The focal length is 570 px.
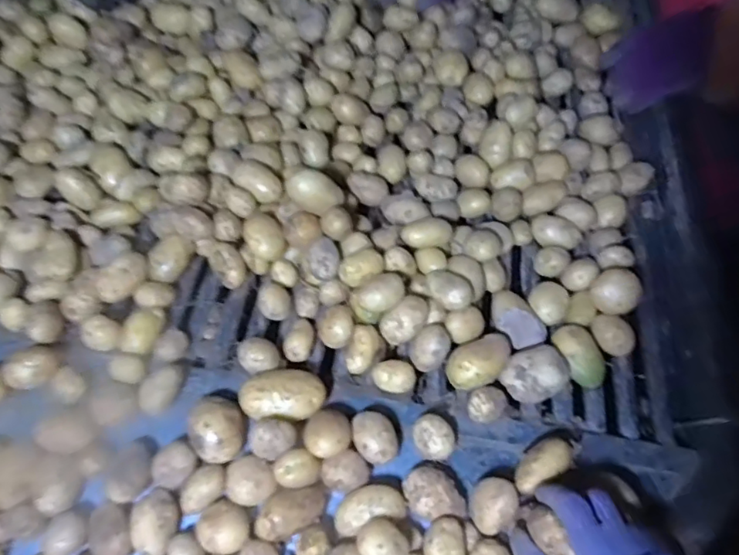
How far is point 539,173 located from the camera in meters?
0.677

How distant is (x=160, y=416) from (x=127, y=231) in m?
0.222

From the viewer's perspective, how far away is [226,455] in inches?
19.03

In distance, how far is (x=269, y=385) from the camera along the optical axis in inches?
19.79

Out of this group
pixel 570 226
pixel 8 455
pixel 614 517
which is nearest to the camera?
pixel 614 517

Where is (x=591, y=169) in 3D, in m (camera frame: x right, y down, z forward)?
(0.267, -0.130, 0.692)

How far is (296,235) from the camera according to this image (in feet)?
1.871

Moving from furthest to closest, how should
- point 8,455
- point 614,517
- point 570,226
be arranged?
1. point 570,226
2. point 8,455
3. point 614,517

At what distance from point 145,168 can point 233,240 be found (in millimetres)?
170

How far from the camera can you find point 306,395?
50.1 centimetres

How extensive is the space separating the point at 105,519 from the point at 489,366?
35.1 cm

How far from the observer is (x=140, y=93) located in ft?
2.393

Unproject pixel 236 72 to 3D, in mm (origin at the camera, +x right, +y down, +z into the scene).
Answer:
(-170, -262, 725)

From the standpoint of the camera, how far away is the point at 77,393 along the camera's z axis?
1.711ft

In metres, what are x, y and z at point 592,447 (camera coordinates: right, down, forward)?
(0.208, 0.158, 0.534)

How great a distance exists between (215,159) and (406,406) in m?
0.339

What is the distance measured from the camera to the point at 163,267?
58.0 centimetres

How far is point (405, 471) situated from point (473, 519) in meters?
0.071

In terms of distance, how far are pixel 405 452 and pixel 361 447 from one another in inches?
1.98

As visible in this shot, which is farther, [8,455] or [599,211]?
[599,211]

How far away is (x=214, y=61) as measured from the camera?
0.747 meters

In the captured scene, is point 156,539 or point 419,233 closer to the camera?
point 156,539

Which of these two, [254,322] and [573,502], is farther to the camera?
[254,322]
